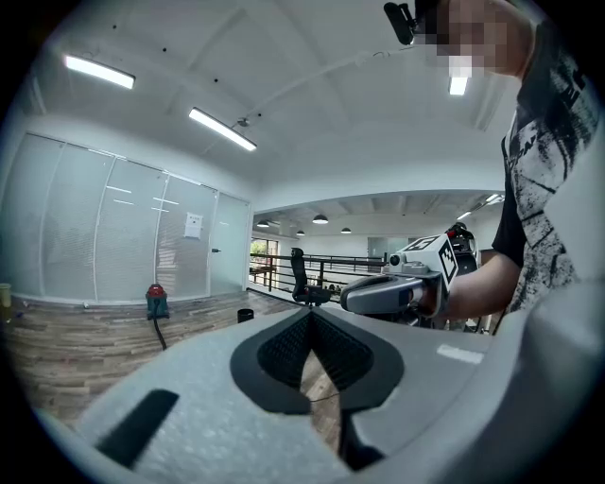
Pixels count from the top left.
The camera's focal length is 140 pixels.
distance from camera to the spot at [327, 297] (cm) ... 204
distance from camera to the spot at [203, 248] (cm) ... 264
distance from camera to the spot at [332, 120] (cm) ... 244
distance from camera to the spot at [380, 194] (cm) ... 222
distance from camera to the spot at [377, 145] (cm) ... 227
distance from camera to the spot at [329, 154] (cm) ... 277
